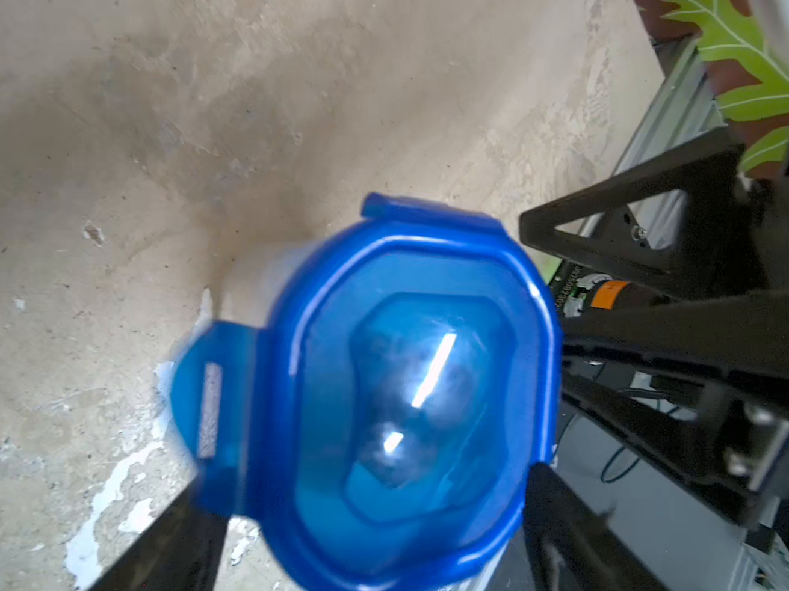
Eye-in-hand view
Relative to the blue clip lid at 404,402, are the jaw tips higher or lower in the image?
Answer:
The jaw tips are lower in the image.
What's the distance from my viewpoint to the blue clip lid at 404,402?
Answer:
The depth is 0.089 metres.
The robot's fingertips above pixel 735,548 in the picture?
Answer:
Yes.
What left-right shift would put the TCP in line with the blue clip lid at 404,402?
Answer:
About 0.006 metres to the right.
